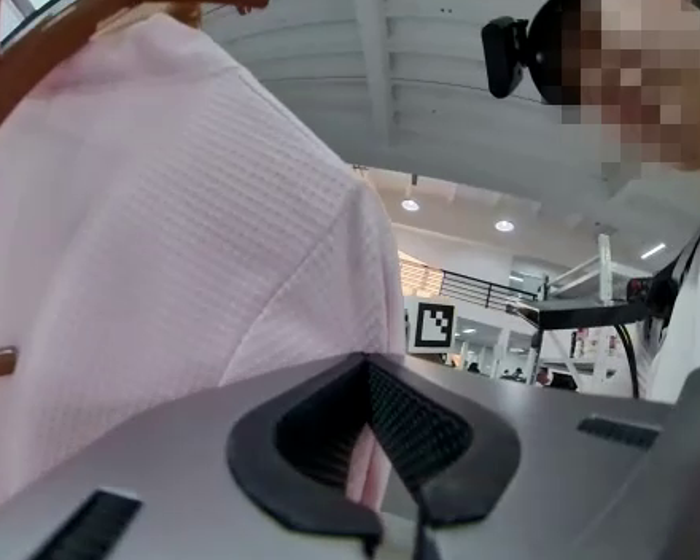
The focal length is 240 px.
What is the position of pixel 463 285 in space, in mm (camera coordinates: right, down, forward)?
(3058, 206, 6118)

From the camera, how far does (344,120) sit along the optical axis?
176.4cm

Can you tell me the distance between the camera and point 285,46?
1.232 metres

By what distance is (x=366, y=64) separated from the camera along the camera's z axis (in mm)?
1101

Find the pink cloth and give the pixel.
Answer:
(161, 269)

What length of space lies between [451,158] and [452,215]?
4.908 metres

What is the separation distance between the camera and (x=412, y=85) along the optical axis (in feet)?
4.191

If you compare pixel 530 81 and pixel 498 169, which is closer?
pixel 530 81

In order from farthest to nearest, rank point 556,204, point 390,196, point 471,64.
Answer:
point 390,196 > point 556,204 > point 471,64

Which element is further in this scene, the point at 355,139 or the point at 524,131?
the point at 355,139

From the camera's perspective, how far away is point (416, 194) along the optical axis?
247.11 inches

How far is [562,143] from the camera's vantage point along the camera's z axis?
1182 millimetres

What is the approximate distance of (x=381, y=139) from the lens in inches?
67.41

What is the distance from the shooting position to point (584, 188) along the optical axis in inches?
52.90

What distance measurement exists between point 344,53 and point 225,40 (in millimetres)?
1054

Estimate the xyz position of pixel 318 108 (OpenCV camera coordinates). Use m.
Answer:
(-0.291, -1.481, 1.771)

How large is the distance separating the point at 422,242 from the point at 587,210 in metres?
4.982

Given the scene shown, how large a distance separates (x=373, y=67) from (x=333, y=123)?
0.753m
